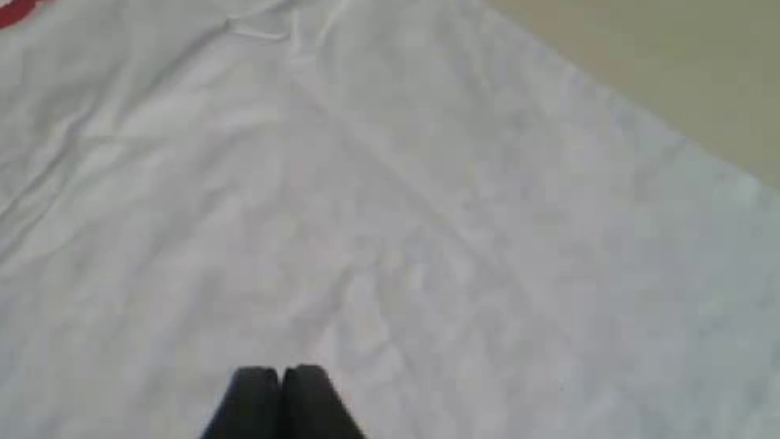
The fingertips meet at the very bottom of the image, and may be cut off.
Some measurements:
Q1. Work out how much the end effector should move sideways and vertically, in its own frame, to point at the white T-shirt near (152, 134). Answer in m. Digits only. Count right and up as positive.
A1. -0.06, -0.03

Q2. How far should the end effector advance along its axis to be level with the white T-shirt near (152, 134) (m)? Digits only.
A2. 0.27

